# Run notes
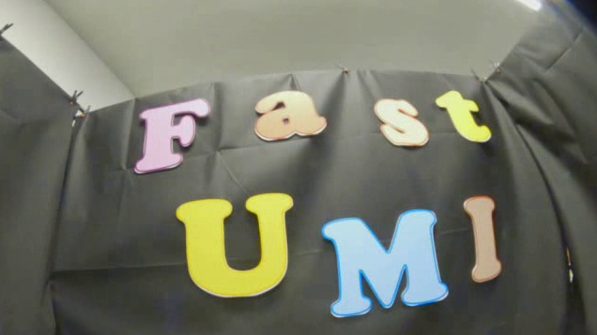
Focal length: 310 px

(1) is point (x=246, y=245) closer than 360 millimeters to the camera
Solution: no
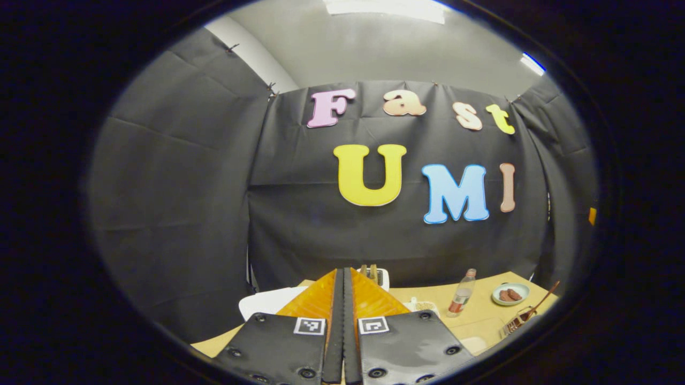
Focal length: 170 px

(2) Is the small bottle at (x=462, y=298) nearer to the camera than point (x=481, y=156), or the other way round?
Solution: small bottle at (x=462, y=298)
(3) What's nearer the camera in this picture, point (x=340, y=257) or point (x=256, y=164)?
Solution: point (x=340, y=257)
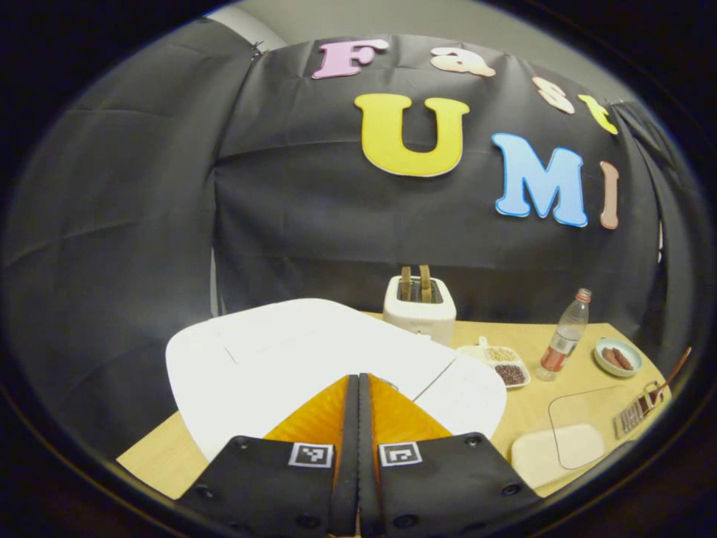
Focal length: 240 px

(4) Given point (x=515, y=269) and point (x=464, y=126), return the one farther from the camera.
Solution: point (x=515, y=269)
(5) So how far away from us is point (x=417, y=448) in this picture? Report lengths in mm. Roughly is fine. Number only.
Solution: 59
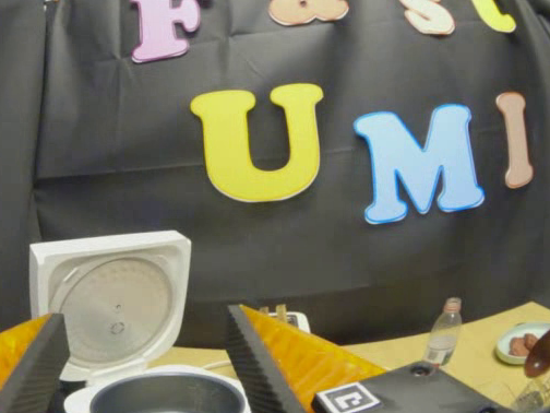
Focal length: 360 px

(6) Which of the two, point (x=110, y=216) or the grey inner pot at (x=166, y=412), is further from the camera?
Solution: point (x=110, y=216)
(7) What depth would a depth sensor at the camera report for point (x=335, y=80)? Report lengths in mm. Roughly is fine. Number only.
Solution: 914
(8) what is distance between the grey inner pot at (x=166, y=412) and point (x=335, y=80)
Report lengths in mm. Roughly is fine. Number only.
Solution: 955
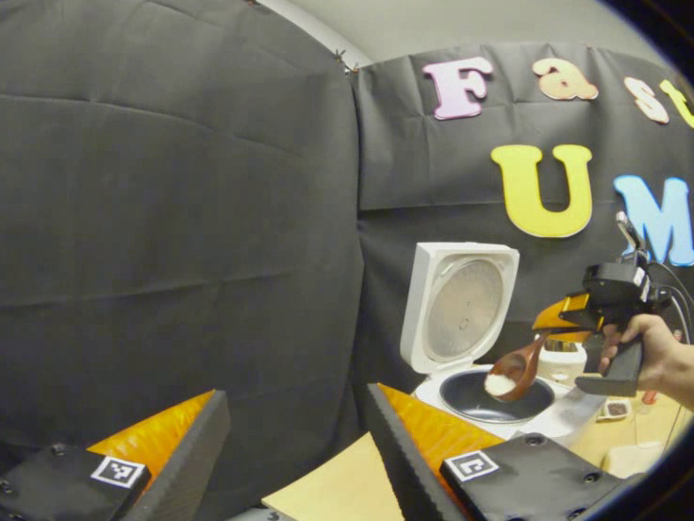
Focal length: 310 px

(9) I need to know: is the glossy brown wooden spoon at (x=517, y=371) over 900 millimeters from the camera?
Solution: no
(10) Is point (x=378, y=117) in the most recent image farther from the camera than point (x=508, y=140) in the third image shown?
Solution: yes
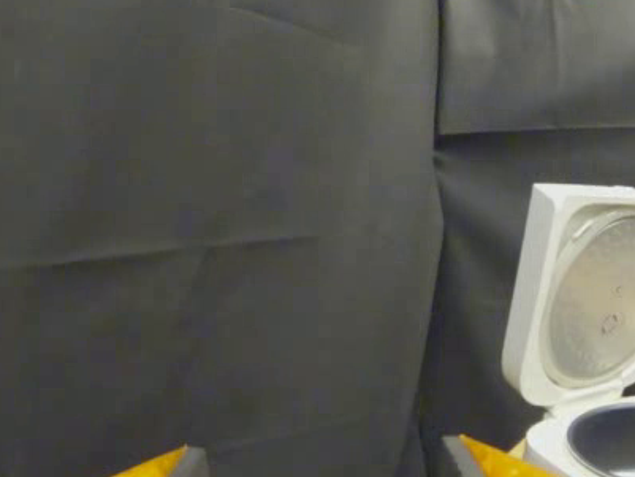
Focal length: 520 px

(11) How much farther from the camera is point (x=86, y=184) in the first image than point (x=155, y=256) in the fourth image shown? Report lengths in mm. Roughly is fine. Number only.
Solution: 460
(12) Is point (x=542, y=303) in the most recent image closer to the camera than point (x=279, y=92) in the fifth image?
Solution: yes
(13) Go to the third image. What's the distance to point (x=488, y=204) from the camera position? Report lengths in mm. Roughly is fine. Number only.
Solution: 599
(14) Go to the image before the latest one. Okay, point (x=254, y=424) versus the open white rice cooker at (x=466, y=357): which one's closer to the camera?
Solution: open white rice cooker at (x=466, y=357)
